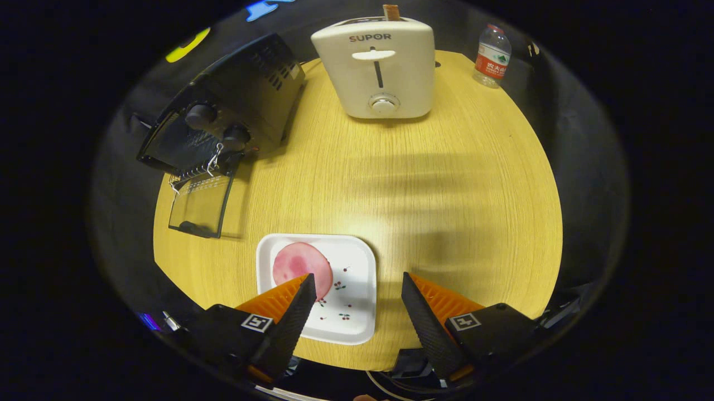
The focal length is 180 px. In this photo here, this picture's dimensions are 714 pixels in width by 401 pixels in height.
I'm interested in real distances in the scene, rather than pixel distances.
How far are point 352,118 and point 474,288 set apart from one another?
0.300 meters

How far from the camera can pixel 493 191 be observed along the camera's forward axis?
0.548ft

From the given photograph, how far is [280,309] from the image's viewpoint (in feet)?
0.263

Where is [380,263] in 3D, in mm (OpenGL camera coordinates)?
(18, -70, -173)

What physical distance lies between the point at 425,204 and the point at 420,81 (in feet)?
0.538

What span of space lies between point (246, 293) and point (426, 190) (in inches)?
11.32

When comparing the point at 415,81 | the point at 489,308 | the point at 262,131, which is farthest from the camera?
the point at 262,131

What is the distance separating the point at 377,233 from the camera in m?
0.183

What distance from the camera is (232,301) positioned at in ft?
0.602

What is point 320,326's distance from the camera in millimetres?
162

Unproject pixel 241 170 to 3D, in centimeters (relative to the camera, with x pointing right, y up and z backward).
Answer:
(-21.3, 6.7, -26.1)

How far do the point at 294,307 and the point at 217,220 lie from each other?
258 mm

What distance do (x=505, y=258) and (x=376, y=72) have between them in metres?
0.272

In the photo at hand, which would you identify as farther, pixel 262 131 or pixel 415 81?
pixel 262 131

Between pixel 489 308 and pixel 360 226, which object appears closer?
pixel 489 308

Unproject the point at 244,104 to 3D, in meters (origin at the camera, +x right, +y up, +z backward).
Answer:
(-0.136, 0.131, -0.142)

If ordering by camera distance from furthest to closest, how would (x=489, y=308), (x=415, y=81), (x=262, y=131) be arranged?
(x=262, y=131) → (x=415, y=81) → (x=489, y=308)

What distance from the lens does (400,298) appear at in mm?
157

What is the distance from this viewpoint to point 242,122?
165 mm

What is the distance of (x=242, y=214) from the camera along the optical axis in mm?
227

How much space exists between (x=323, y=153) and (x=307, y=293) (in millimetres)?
190

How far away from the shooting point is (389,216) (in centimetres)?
18.5

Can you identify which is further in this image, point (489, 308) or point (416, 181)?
point (416, 181)
